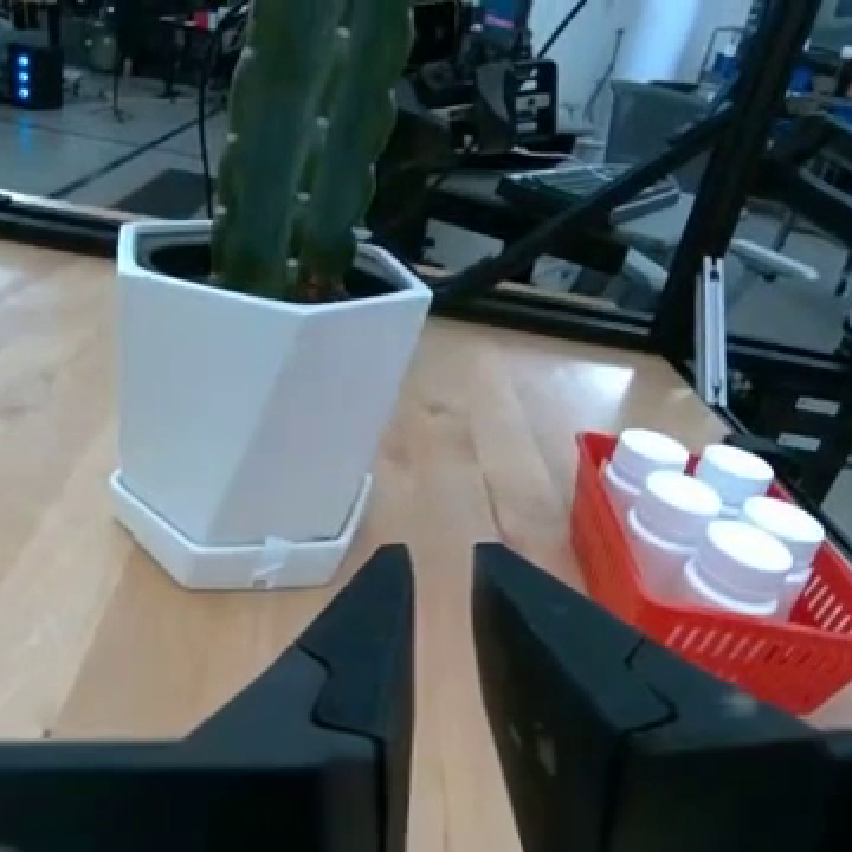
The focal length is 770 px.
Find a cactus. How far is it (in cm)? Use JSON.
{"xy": [325, 55], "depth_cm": 28.1}
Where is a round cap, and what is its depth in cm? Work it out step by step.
Pixel: (678, 507)
Edge pixels: (645, 492), (707, 523)
Span in pixels = √((707 − 645)² + (523 − 492)²) = 69 px
Physical span ≈ 3.0 cm
Distance from the camera = focal length × physical span ÷ span in pixels = 770 × 3.0 ÷ 69 = 33.5 cm
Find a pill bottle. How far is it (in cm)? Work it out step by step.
Pixel: (734, 571)
Edge pixels: (724, 609), (750, 526)
Span in pixels = √((750 − 724)² + (609 − 526)²) = 87 px
Physical span ≈ 3.8 cm
Distance from the camera = focal length × physical span ÷ span in pixels = 770 × 3.8 ÷ 87 = 33.6 cm
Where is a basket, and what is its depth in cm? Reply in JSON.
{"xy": [794, 661], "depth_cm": 33.2}
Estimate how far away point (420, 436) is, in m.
0.52
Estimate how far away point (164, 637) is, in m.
0.32
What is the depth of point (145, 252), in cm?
33.1
